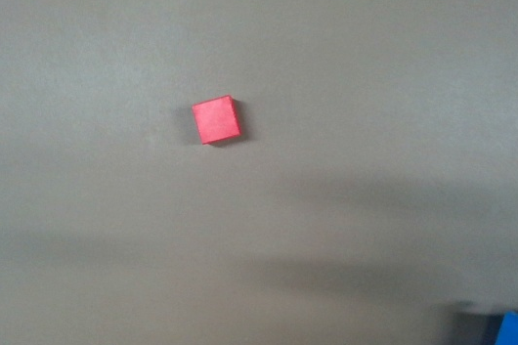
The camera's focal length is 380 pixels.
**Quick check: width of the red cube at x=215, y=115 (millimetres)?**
~32 millimetres

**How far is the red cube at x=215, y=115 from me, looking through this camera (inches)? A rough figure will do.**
~12 inches

